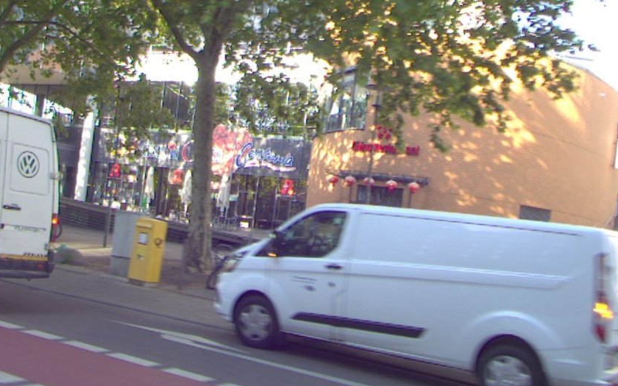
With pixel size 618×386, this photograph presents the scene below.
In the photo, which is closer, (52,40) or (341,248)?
(341,248)

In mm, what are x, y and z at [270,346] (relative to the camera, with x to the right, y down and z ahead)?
(-499, 1918, 9298)

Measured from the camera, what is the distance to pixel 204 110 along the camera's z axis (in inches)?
715

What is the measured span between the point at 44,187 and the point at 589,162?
37.7m

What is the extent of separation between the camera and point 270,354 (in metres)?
9.16

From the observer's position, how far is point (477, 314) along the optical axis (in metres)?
7.96

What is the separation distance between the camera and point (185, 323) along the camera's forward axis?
36.6ft

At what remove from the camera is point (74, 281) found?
1409 cm

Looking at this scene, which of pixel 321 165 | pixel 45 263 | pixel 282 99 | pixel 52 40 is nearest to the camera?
pixel 45 263

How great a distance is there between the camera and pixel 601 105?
42.6 metres

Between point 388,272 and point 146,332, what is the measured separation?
338cm

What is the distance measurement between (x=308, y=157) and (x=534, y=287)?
39.1m

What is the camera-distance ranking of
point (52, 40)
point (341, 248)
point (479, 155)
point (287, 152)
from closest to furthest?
point (341, 248) < point (52, 40) < point (479, 155) < point (287, 152)

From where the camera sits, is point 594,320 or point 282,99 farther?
point 282,99

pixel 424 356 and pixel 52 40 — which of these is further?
pixel 52 40

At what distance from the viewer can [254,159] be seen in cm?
4852

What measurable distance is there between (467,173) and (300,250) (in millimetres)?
28814

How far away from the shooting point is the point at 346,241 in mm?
8877

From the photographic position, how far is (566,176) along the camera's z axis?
40.1m

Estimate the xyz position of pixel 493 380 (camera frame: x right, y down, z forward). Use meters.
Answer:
(1.97, 1.94, 7.81)

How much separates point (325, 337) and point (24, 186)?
4337mm

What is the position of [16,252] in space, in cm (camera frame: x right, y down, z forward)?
(-380, 74, 924)

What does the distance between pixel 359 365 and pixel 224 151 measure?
41235 mm
